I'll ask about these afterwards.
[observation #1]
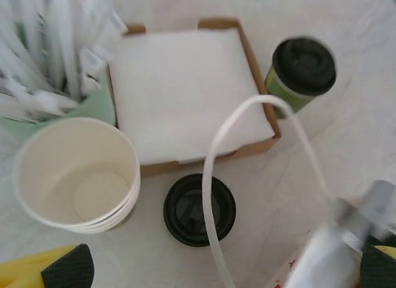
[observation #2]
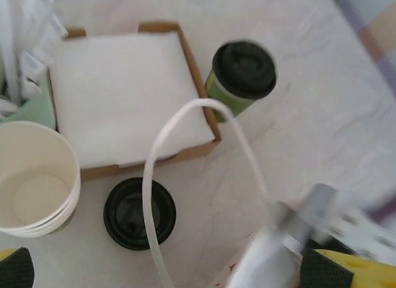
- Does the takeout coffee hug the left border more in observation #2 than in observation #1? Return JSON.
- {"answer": "yes"}
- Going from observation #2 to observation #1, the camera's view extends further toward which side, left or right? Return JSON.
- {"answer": "left"}
